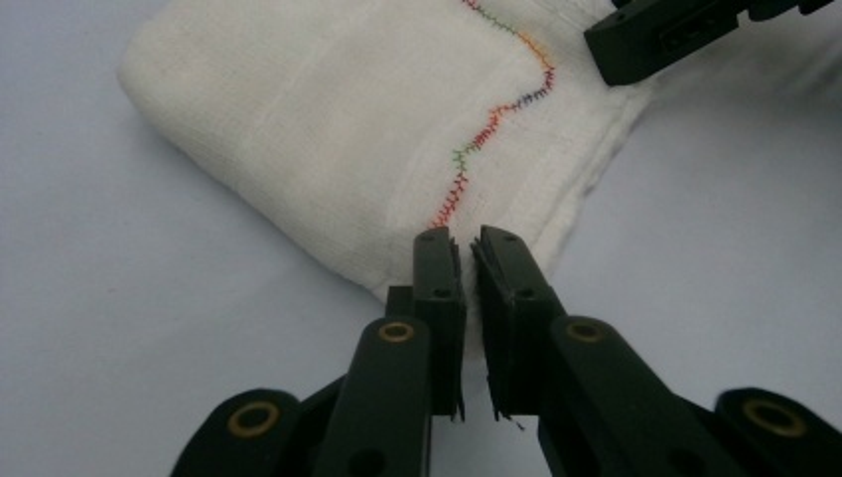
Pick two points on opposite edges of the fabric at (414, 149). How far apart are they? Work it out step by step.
Real size ~ 13.3 cm
Edge pixels: (181, 149), (616, 149)
Size in the image = 616 - 181 = 435 px
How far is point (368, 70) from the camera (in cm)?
11.6
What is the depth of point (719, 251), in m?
0.142
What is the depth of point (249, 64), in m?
0.107
